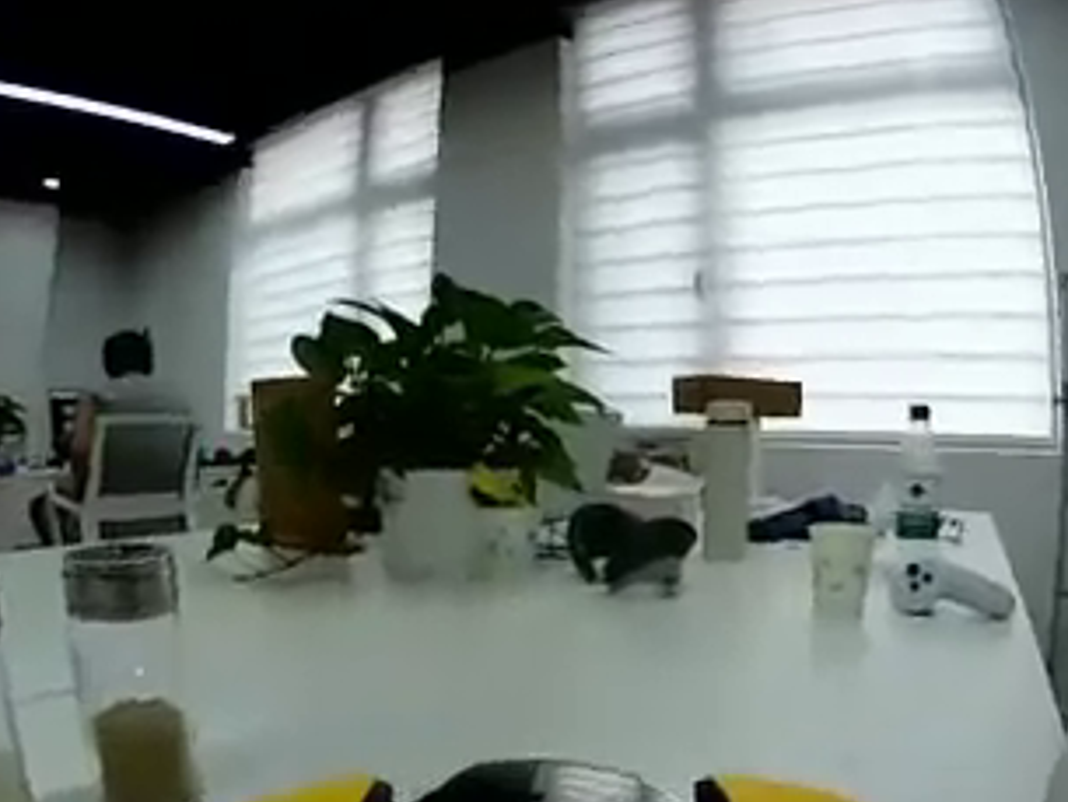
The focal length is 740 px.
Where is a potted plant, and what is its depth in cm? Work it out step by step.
Location: (446, 393)
Opposite edges: (340, 492), (554, 317)
Size in the image = sqrt((554 - 340)^2 + (492 - 317)^2) = 276 px
Real size ≈ 33.0 cm
Distance from the camera = focal length * real size / size in the image = 740 * 33.0 / 276 = 88.5 cm
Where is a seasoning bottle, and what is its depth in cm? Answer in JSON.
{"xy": [120, 586], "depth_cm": 26.4}
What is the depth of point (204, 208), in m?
4.187
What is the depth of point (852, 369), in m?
2.077
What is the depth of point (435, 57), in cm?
301.6
